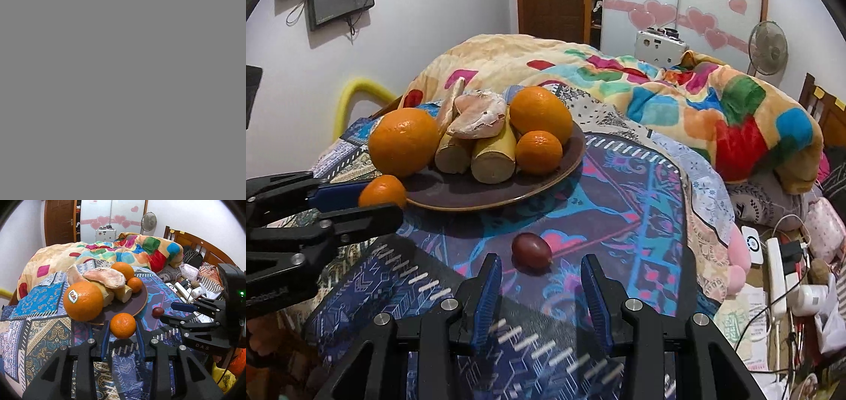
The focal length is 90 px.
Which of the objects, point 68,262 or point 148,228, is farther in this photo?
point 148,228

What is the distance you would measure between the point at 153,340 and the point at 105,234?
175.8 centimetres

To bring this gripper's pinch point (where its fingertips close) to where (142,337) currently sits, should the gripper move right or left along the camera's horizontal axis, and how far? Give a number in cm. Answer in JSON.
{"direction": "right", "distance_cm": 1.9}

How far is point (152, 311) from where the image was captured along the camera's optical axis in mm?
188

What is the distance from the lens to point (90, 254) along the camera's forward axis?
489mm

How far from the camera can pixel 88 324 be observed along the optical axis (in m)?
0.16

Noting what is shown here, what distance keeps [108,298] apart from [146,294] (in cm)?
8.4

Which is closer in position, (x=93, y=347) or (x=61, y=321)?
(x=93, y=347)

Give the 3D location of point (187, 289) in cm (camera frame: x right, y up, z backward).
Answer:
(44.5, 6.6, -54.5)

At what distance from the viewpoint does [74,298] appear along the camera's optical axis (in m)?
0.11

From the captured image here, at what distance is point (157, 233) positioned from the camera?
144.1cm

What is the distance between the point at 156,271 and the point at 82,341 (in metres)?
0.58

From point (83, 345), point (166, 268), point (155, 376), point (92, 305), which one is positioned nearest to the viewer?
point (155, 376)

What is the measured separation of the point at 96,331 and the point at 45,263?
22.36 inches

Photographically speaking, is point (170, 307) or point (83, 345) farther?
point (170, 307)

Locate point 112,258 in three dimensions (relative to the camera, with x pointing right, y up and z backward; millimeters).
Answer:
(-61, 232, -505)

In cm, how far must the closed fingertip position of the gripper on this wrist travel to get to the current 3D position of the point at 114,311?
5.5

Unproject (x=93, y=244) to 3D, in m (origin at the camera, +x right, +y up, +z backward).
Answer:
(-0.313, 0.578, -0.845)

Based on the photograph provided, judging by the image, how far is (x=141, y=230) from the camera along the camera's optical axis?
1605mm

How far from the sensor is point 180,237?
1004 millimetres

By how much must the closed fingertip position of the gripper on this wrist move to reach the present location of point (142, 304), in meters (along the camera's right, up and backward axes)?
(0.038, 0.024, -0.050)

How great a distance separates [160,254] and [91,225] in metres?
1.70

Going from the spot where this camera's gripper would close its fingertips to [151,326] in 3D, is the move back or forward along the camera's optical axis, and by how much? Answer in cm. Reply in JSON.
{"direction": "forward", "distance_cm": 3.9}

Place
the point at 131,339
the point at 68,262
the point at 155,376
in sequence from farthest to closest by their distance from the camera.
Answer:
the point at 68,262, the point at 131,339, the point at 155,376

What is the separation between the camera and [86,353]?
5.9cm

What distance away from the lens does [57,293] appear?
218 mm

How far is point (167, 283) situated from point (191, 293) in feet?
0.67
